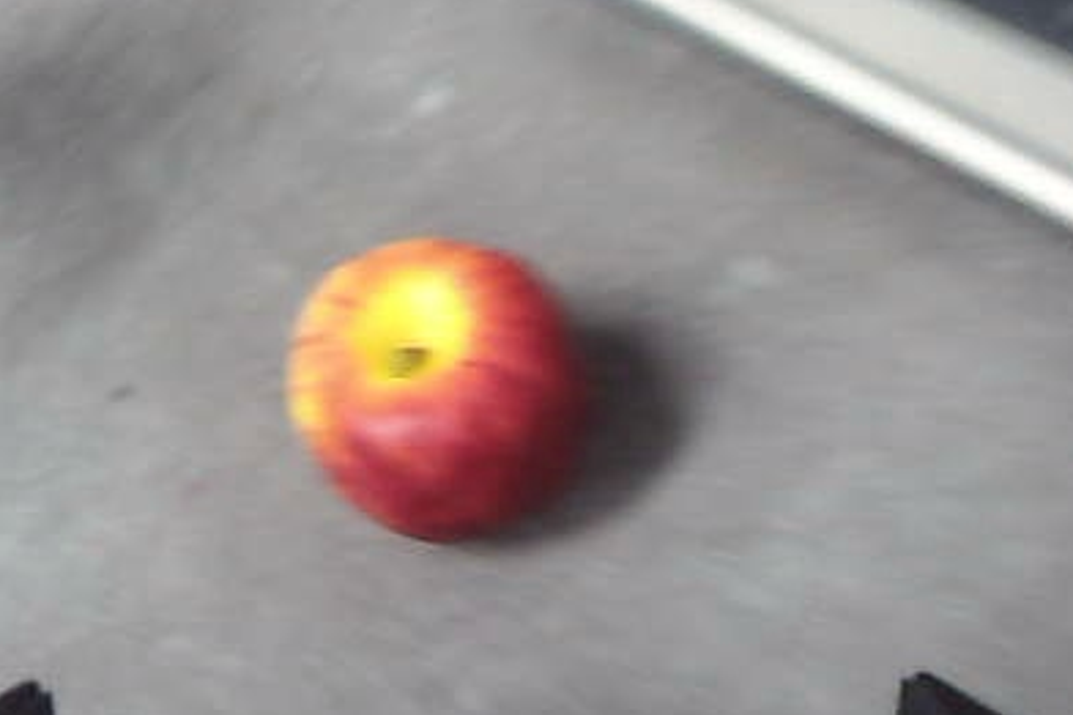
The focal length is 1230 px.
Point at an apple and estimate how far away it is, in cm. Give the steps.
Position in the image: (433, 390)
Endpoints: (377, 250), (496, 529)
Apparent span = sqrt((496 - 377)**2 + (529 - 250)**2) = 303 px
Actual span ~ 7.4 cm
Distance from the camera = focal length * actual span / apparent span = 1230 * 7.4 / 303 = 30.0 cm
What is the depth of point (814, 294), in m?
0.339
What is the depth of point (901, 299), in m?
0.332
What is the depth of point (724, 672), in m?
0.295
